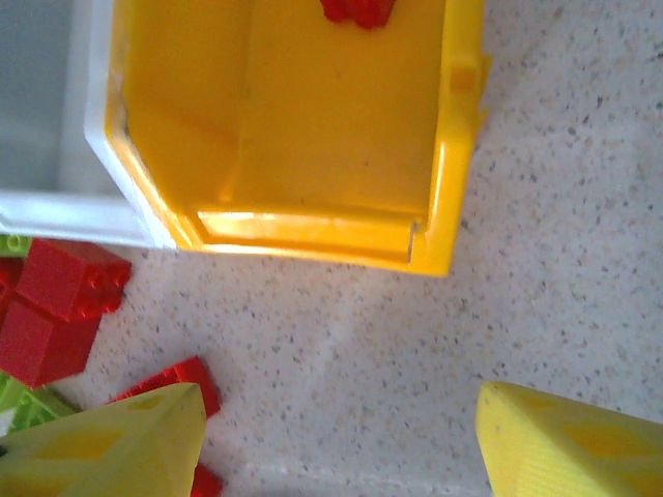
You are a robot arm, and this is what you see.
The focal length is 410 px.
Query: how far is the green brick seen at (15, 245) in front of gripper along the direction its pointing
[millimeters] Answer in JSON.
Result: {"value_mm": 135}
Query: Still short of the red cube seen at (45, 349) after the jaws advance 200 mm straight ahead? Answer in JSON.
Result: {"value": false}
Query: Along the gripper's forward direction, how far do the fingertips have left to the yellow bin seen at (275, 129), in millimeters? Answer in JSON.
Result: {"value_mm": 141}
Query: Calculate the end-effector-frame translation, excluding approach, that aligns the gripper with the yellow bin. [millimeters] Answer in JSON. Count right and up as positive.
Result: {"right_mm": -31, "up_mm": 38}
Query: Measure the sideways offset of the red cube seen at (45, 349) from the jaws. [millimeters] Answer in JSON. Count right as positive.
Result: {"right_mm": -150}
